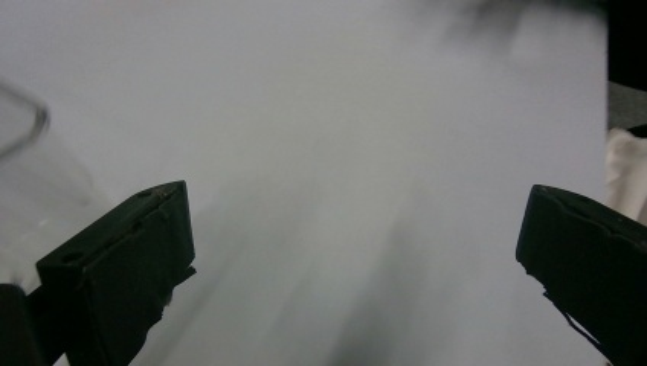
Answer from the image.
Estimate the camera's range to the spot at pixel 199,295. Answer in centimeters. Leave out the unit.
14.1
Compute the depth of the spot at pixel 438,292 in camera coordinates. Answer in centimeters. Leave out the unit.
15.3
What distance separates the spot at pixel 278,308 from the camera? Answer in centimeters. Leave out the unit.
14.1
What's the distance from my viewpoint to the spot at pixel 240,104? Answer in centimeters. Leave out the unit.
20.8
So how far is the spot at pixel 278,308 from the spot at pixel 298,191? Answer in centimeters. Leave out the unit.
6.1
